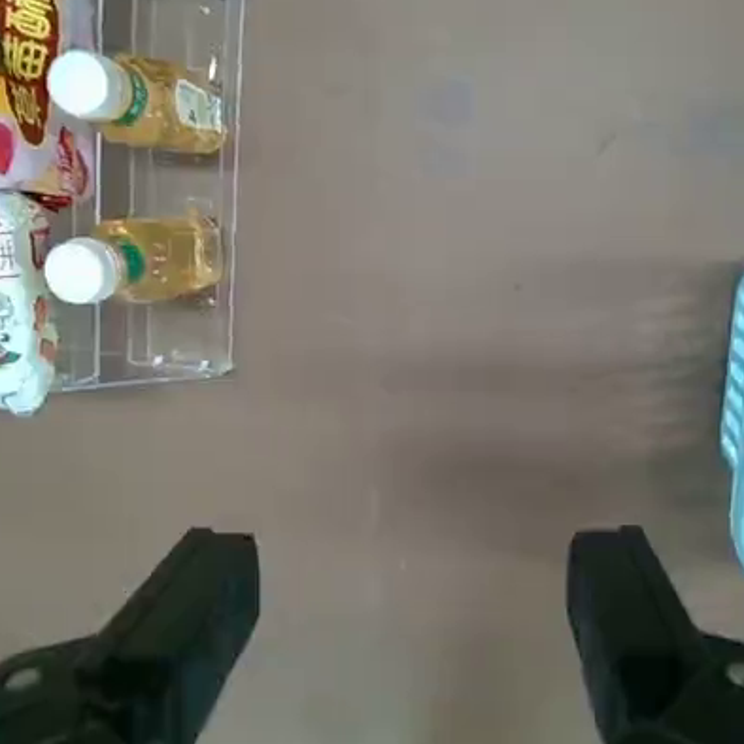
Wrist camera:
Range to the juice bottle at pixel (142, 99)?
around 18.6 in

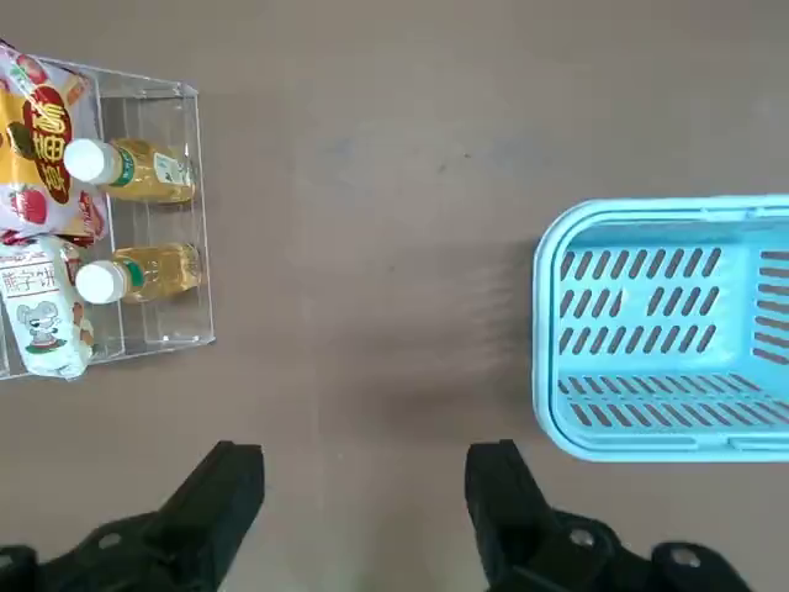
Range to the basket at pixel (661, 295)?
around 22.8 in

